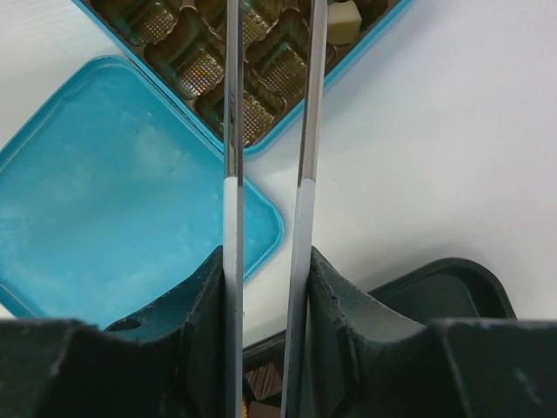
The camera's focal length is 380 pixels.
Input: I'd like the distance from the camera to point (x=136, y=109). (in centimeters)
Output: 26
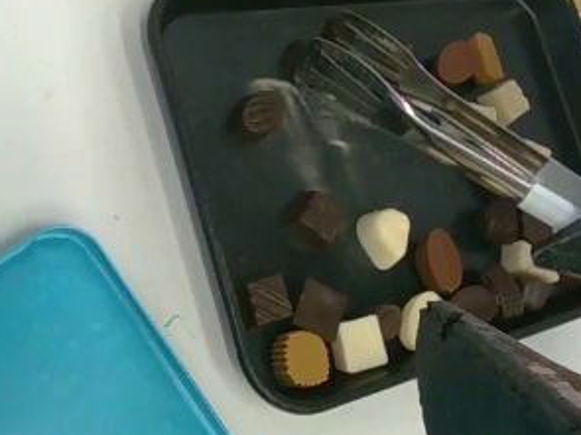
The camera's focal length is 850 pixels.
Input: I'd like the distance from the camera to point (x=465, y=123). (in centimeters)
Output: 47
